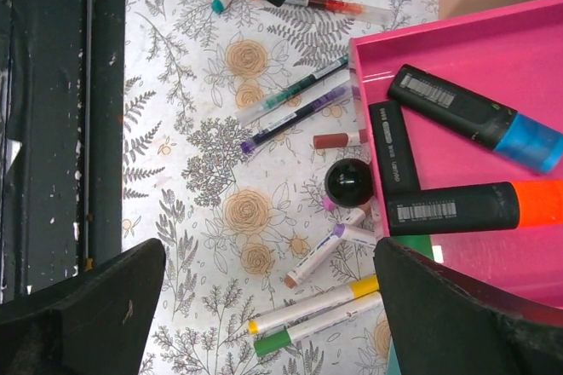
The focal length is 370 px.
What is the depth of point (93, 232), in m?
0.315
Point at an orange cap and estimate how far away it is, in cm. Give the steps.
Position in the image: (547, 204)
Edge pixels: (541, 180), (545, 224)
Size in pixels = √((545 - 541)² + (224 - 180)²) = 44 px
Physical size ≈ 2.5 cm
Distance = focal length × physical size / size in pixels = 370 × 2.5 / 44 = 21.0 cm
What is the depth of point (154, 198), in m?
0.321
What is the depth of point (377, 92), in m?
0.243
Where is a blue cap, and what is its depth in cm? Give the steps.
Position in the image: (531, 145)
Edge pixels: (507, 132), (560, 158)
Size in pixels = √((560 - 507)² + (158 - 132)²) = 59 px
Physical size ≈ 3.2 cm
Distance = focal length × physical size / size in pixels = 370 × 3.2 / 59 = 20.1 cm
